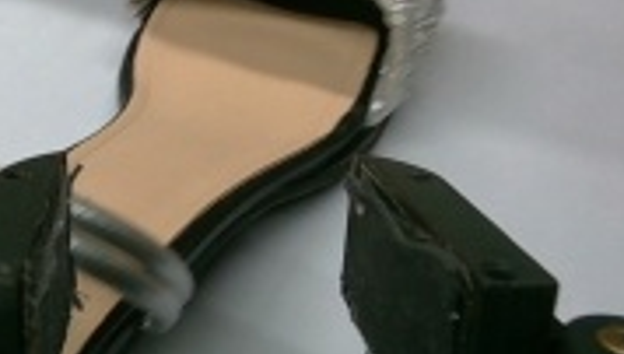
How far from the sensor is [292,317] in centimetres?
18.5

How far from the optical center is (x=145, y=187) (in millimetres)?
164

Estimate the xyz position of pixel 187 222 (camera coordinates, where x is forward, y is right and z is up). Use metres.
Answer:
(0.155, -0.026, -0.009)

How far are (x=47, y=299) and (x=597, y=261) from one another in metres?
0.146

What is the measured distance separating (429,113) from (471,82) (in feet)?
0.057

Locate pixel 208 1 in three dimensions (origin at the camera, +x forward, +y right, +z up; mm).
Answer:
(243, -33, 56)

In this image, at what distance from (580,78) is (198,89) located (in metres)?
0.106

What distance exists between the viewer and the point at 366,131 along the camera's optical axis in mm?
210

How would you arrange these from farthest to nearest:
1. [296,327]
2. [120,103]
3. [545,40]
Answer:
[545,40] > [120,103] > [296,327]

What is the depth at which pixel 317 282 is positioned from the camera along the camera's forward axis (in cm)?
19.1

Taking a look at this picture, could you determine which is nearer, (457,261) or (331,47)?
(457,261)

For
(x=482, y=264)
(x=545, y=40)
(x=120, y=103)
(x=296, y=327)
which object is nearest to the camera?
(x=482, y=264)

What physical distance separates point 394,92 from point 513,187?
3.8 centimetres

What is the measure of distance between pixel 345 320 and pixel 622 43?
12.0 centimetres

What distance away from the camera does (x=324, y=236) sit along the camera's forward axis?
0.656 feet

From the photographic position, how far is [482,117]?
224mm

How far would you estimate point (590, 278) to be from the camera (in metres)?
0.189

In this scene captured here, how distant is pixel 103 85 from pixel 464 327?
7.62 inches

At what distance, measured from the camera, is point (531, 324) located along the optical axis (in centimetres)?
7.6

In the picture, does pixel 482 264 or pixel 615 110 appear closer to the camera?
pixel 482 264

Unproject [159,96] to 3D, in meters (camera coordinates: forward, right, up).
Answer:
(0.211, -0.043, 0.023)

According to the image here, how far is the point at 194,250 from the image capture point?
0.521 feet

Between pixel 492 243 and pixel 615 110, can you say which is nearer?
pixel 492 243
